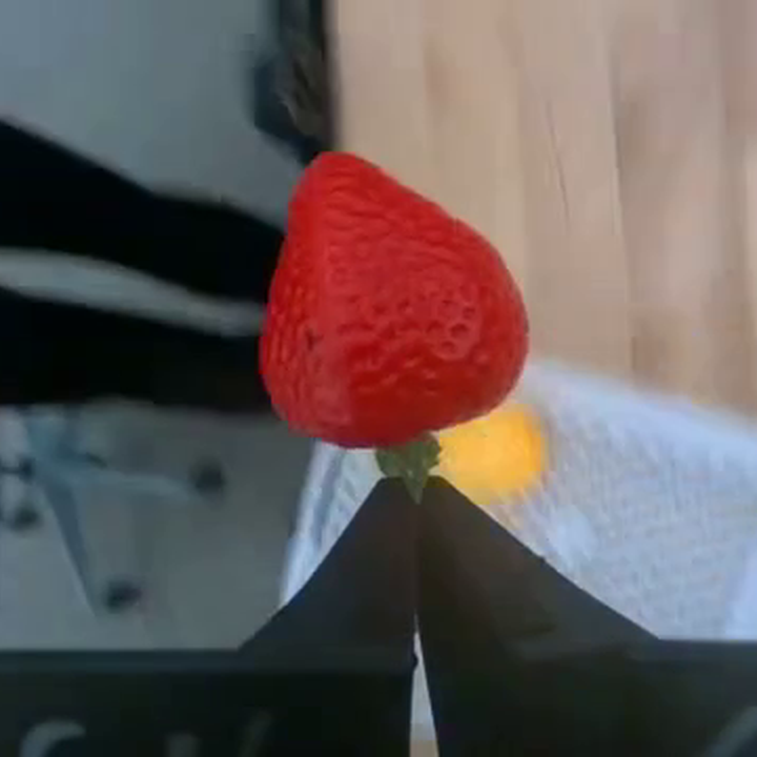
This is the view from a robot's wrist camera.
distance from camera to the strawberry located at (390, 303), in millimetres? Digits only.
85
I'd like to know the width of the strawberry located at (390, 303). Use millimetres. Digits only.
35
